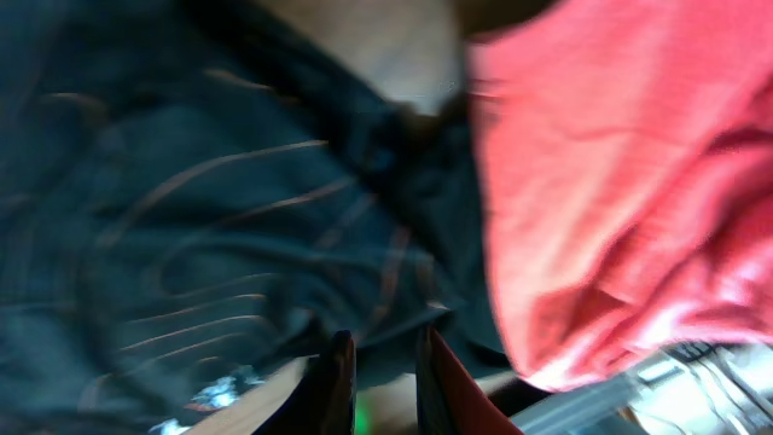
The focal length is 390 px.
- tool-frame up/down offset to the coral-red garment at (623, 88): 5.5 centimeters up.
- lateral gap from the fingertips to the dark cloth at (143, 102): 7.7 centimeters to the left.
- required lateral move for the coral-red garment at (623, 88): Right.
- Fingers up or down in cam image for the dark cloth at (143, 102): Up.
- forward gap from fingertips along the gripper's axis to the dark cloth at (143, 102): 5.6 centimeters.
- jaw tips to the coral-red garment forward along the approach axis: 7.0 centimeters.
